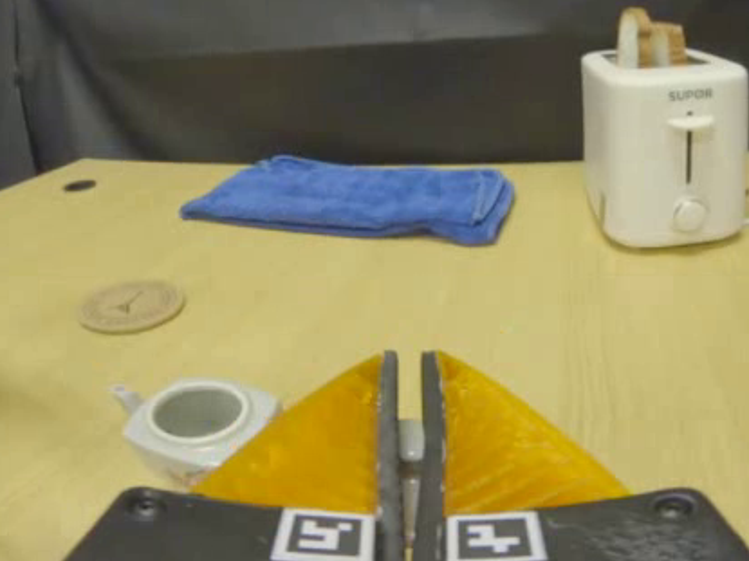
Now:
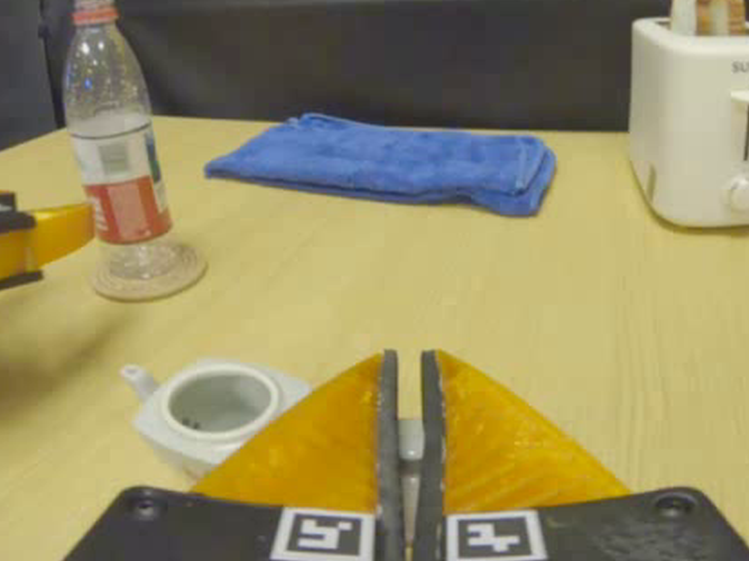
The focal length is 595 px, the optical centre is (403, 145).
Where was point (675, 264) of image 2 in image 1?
[628, 283]
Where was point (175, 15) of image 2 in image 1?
[147, 62]
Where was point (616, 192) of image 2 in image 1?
[572, 217]
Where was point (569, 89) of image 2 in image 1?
[525, 122]
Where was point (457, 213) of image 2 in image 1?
[419, 244]
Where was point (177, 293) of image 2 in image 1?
[158, 324]
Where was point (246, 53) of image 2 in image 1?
[215, 97]
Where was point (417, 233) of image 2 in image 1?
[381, 265]
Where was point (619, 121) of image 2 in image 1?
[575, 151]
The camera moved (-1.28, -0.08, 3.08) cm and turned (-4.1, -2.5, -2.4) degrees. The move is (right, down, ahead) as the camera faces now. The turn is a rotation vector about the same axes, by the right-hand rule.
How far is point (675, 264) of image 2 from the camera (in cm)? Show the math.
In image 1: (628, 283)
Lens distortion: too large to triangulate
Depth ~ 39.0 cm
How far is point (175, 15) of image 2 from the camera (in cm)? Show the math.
In image 1: (147, 62)
Lens distortion: too large to triangulate
Depth ~ 100.5 cm
